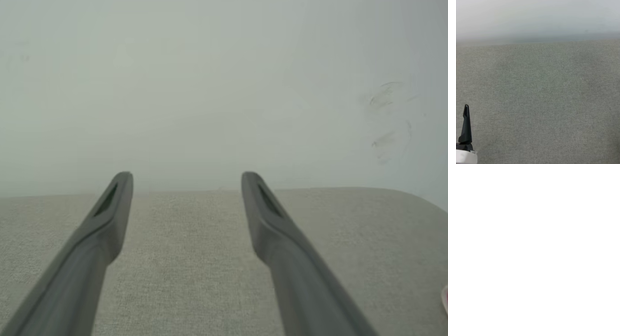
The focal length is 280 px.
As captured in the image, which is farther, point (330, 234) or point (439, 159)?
point (439, 159)

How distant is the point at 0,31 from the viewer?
1.630 feet

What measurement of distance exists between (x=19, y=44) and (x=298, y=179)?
2.220 ft

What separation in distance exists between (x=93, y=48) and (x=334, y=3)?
1.540 feet

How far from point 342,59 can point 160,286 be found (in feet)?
1.745

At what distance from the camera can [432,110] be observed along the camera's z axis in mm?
616

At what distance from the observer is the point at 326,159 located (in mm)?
645

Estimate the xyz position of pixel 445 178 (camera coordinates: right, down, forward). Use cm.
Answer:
(49.6, 2.2, 67.7)

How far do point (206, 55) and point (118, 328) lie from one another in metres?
0.486

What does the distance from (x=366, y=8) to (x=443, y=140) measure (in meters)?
0.330

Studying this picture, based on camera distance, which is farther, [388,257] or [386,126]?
[386,126]

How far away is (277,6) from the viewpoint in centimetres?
52.0

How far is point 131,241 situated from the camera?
33.5cm

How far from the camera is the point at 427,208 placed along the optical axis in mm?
450

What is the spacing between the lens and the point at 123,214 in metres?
0.087

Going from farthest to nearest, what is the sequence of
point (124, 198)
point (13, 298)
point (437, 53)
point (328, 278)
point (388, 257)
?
1. point (437, 53)
2. point (388, 257)
3. point (13, 298)
4. point (124, 198)
5. point (328, 278)

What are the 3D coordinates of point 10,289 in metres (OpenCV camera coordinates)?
(-0.223, 0.129, 0.255)

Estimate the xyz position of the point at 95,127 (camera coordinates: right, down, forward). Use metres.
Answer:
(-0.288, -0.093, 0.580)

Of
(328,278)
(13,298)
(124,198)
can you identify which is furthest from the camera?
(13,298)

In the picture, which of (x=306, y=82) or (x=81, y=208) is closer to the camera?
(x=81, y=208)

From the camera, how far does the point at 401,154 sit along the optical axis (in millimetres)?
651

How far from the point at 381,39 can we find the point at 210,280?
1.801 ft

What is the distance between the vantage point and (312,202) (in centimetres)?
44.9
